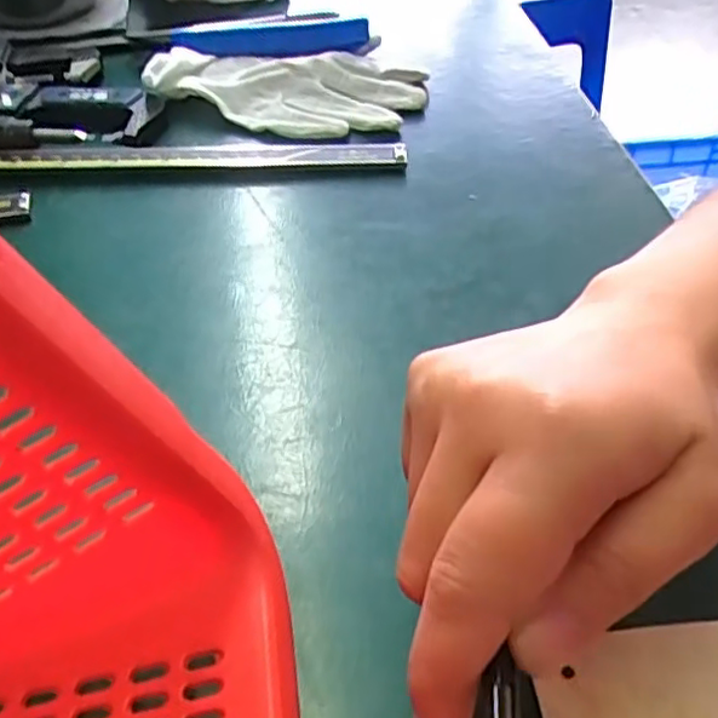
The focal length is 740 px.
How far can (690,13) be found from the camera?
6.552ft

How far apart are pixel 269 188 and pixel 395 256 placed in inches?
2.99

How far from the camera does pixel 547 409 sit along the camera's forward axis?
153mm

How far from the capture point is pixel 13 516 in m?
0.178

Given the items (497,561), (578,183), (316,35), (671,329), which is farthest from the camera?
(316,35)

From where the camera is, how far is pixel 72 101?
1.257 feet

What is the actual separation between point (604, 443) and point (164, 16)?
462 mm

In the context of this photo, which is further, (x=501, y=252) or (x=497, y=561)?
(x=501, y=252)

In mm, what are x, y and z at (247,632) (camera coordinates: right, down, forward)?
(-30, 73, 198)

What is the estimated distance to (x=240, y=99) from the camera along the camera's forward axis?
392mm

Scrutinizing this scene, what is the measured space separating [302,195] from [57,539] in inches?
8.35

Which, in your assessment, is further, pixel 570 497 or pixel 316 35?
pixel 316 35

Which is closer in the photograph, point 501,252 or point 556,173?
point 501,252

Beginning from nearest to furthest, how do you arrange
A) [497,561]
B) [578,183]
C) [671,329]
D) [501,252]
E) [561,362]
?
1. [497,561]
2. [561,362]
3. [671,329]
4. [501,252]
5. [578,183]

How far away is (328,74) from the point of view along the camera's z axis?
1.309ft

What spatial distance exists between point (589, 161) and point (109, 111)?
0.819ft

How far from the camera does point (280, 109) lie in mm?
392

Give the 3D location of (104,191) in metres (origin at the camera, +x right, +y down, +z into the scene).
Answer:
(-0.123, -0.081, 0.354)

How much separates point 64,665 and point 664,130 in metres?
2.533

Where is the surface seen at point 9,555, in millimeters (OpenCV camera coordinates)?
(-88, 49, 185)

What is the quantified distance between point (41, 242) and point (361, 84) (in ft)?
0.619

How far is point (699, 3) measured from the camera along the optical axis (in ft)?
6.531

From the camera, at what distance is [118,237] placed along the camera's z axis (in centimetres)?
33.7
